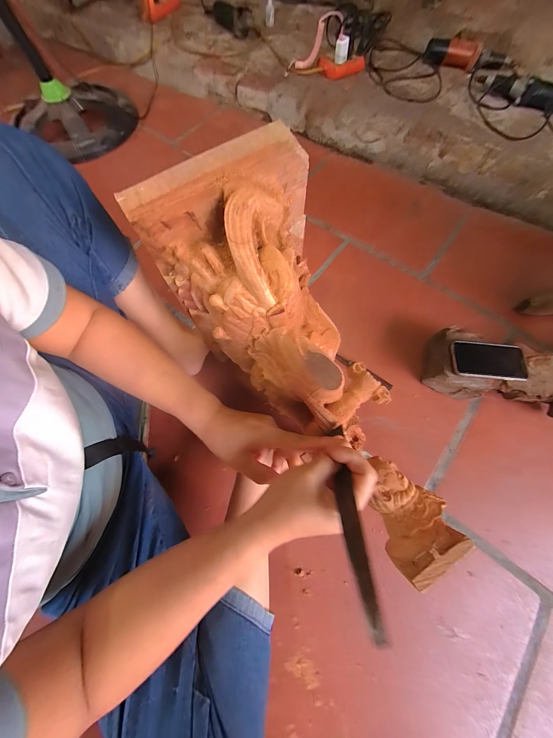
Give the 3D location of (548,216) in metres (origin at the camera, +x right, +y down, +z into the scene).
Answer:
(0.800, -0.447, 0.721)

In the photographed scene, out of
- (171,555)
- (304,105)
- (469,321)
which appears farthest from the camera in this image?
(304,105)

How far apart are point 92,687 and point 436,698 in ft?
1.805

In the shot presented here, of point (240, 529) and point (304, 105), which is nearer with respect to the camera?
point (240, 529)

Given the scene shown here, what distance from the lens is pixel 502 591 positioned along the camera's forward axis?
17.98 inches

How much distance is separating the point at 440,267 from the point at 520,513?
2.053 feet

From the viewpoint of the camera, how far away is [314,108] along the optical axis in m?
0.880

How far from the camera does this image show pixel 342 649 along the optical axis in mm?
431

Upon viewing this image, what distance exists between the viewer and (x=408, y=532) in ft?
1.047

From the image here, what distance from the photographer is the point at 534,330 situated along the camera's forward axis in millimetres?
628

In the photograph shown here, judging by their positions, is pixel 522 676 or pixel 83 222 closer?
pixel 83 222

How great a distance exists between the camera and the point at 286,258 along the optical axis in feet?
1.000

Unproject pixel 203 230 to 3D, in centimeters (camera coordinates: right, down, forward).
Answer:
(-8.9, -16.7, 29.7)

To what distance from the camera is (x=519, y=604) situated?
451 mm

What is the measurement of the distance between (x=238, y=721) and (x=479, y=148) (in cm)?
129.7

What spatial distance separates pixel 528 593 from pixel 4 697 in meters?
0.739

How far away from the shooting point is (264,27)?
1.040 m

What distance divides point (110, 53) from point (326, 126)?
989 millimetres

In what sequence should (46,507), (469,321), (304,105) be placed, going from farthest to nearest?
(304,105) > (469,321) > (46,507)

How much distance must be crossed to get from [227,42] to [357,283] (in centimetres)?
118.0

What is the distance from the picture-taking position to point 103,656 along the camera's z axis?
7.73 inches

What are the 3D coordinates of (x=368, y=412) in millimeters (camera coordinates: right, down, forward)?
(214, 100, 573)

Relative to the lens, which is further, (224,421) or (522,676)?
(522,676)
